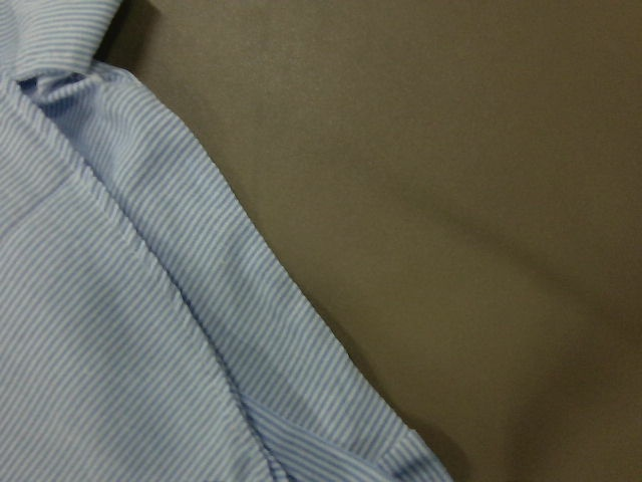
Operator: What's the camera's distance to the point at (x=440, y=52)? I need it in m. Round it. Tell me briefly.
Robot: The camera is separated from the point at (x=440, y=52) by 0.17 m.
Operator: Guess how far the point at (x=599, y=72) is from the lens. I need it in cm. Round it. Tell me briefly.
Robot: The distance between the lens and the point at (x=599, y=72) is 16 cm.
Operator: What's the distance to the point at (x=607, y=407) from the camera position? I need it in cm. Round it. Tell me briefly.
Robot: The point at (x=607, y=407) lies at roughly 14 cm from the camera.
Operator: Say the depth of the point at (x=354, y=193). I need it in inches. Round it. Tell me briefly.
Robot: The point at (x=354, y=193) has a depth from the camera of 7 in.
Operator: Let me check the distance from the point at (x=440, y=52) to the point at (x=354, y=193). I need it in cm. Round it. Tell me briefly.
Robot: The point at (x=440, y=52) and the point at (x=354, y=193) are 6 cm apart.
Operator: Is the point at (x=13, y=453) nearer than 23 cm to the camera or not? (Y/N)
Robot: Y
